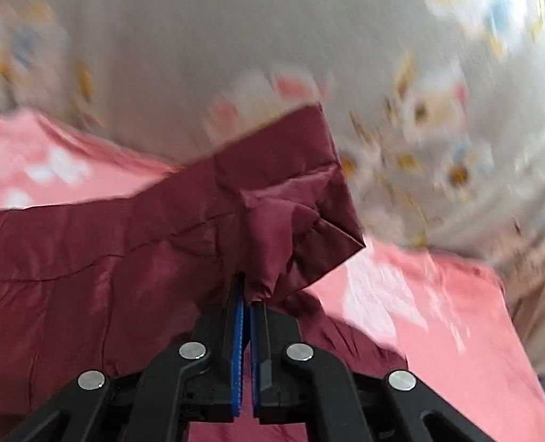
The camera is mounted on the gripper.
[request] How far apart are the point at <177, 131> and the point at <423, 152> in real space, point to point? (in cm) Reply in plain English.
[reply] In the real scene, the point at <177, 131> and the point at <423, 152> are separated by 47.2 centimeters, point to point.
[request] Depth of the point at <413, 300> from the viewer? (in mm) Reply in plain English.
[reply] In this image, the depth of the point at <413, 300> is roughly 633 millimeters.
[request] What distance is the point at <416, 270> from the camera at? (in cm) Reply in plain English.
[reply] The point at <416, 270> appears at a camera distance of 71.4 centimeters.
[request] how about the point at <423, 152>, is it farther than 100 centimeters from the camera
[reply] no
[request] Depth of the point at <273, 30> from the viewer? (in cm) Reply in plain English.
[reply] The estimated depth of the point at <273, 30> from the camera is 39.5 centimeters.
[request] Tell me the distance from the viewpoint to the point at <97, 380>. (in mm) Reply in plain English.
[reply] The point at <97, 380> lies at roughly 64 millimeters from the camera.
